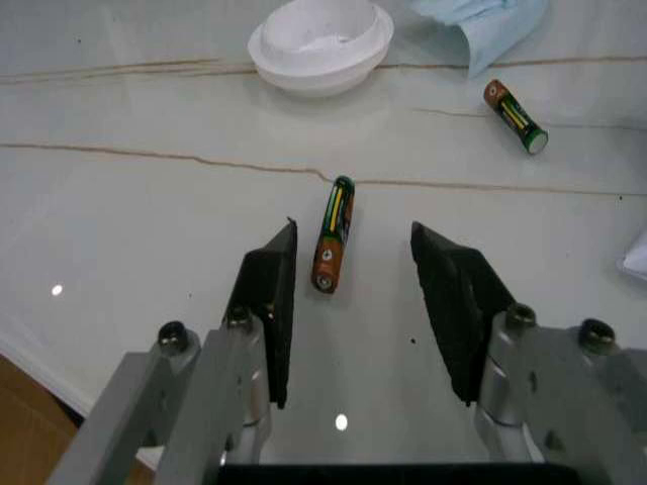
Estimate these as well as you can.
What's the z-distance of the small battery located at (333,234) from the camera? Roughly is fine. ~12 centimetres.
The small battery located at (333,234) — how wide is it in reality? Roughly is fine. ~1 centimetre.
